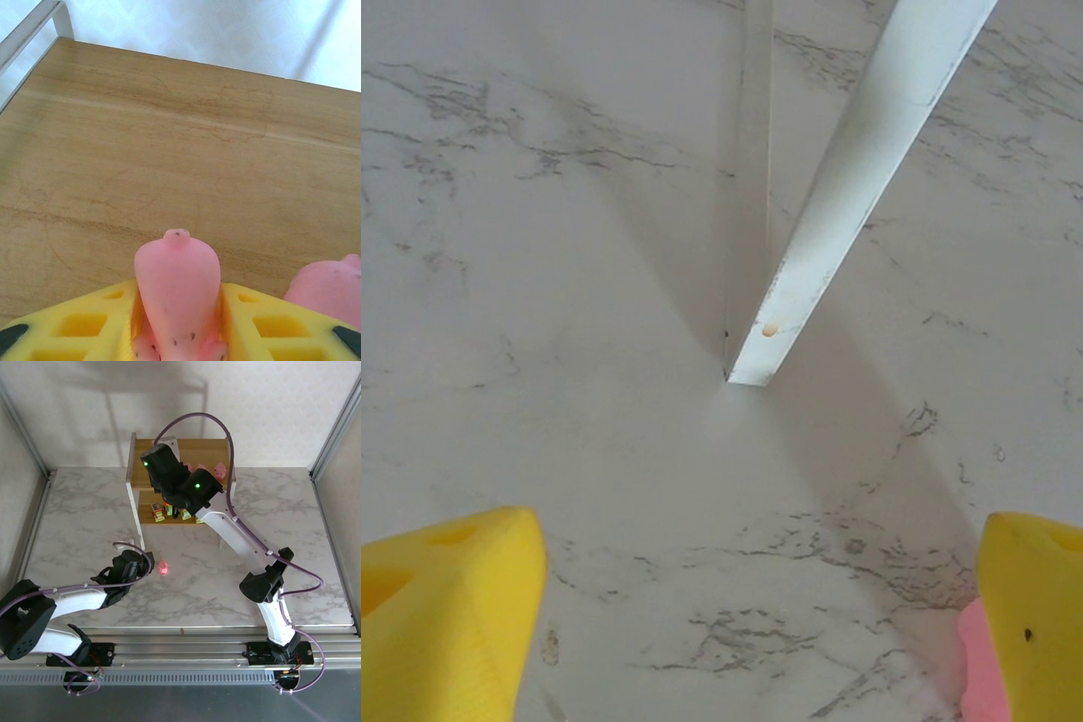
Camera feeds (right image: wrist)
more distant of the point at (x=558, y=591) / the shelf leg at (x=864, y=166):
The point at (x=558, y=591).
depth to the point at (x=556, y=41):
209 millimetres.
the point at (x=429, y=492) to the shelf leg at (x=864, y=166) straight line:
122 millimetres.
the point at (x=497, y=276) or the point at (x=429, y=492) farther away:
The point at (x=497, y=276).
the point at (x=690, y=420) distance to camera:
162 millimetres.
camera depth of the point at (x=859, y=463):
166 millimetres.
